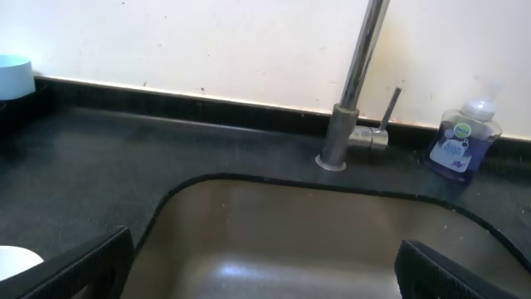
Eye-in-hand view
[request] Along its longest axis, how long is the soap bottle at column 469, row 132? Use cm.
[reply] My estimate is 13 centimeters.
